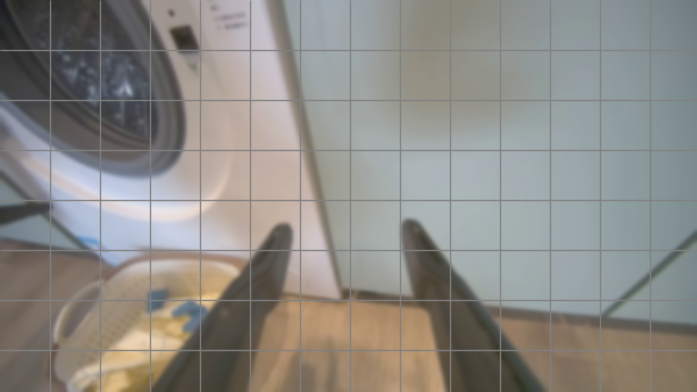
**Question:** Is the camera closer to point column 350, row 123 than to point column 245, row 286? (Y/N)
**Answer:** N.

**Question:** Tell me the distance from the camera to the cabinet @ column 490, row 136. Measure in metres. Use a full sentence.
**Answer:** The distance between the lens and the cabinet @ column 490, row 136 is 0.232 m.

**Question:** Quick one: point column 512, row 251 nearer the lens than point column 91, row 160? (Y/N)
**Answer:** Y.

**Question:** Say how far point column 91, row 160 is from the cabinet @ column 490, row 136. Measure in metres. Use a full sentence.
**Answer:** Point column 91, row 160 and the cabinet @ column 490, row 136 sit about 0.536 m from each other.

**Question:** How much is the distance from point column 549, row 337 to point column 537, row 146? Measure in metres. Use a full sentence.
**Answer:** Going straight from point column 549, row 337 to point column 537, row 146 covers 0.415 m.

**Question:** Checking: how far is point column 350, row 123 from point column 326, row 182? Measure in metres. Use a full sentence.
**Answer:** The estimated distance from point column 326, row 182 to point column 350, row 123 is 0.079 m.

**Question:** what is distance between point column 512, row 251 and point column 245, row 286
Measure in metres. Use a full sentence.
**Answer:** Measured point to point, point column 512, row 251 and point column 245, row 286 are 0.350 m apart.

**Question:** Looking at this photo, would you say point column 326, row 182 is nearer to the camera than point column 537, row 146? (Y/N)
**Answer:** N.

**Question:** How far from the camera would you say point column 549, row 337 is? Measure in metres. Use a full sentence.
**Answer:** In camera coordinates, point column 549, row 337 has a depth of 0.455 m.

